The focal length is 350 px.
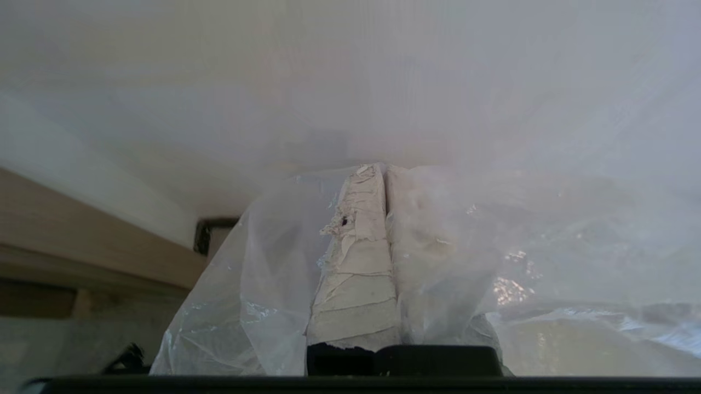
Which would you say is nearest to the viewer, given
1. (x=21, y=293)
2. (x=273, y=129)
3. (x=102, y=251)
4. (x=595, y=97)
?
(x=595, y=97)

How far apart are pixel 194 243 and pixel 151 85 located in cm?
45.3

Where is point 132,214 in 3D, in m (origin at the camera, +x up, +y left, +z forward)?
(-0.026, 0.347, 0.559)

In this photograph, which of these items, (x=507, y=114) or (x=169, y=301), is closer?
(x=507, y=114)

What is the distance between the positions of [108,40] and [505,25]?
1.051ft

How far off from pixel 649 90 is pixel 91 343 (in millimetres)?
950

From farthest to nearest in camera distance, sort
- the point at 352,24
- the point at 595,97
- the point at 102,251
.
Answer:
the point at 102,251 → the point at 595,97 → the point at 352,24

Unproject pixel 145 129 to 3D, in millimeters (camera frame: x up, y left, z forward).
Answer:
(82, 247, 425)

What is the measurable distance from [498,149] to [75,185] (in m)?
0.538

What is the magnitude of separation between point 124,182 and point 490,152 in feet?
1.738

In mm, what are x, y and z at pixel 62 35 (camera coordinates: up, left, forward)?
(135, 242, 294)

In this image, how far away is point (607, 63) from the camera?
292 millimetres

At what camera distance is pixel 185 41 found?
0.294 m

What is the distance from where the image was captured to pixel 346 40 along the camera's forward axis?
0.935 feet

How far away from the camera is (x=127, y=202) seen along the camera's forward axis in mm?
550

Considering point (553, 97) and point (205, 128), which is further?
point (205, 128)

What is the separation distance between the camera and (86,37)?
0.295 meters

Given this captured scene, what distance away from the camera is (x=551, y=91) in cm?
32.7

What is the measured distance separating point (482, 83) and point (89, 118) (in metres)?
0.431

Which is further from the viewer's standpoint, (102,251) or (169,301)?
(169,301)

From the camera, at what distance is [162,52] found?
12.07 inches

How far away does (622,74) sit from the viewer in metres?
0.302

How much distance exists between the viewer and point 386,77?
0.323 meters
